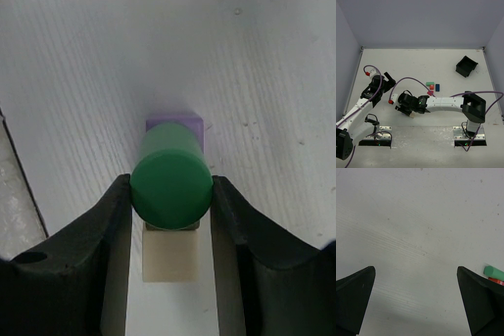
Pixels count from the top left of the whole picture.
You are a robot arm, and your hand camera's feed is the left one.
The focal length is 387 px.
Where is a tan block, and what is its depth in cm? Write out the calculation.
Location: (170, 258)
Edge pixels: (143, 253), (196, 253)
Span in pixels = 196 - 143 = 53 px
Physical span ≈ 2.8 cm
Depth = focal length · physical span / span in pixels = 387 · 2.8 / 53 = 20.4 cm
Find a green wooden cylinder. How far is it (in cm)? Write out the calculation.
Location: (170, 184)
Edge pixels: (130, 175), (211, 175)
Span in pixels = 211 - 130 = 81 px
Physical span ≈ 2.8 cm
Depth = focal length · physical span / span in pixels = 387 · 2.8 / 81 = 13.4 cm
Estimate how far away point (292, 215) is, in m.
0.24
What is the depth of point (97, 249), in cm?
7.8
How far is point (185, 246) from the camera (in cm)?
20.6
